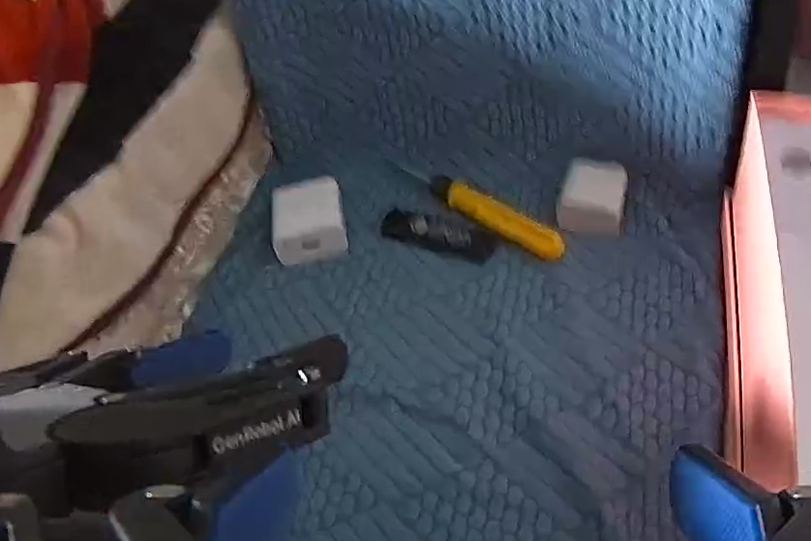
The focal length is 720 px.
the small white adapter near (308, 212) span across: 0.052 meters
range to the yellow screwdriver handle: 0.504 meters
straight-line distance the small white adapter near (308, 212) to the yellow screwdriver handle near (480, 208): 0.125 meters
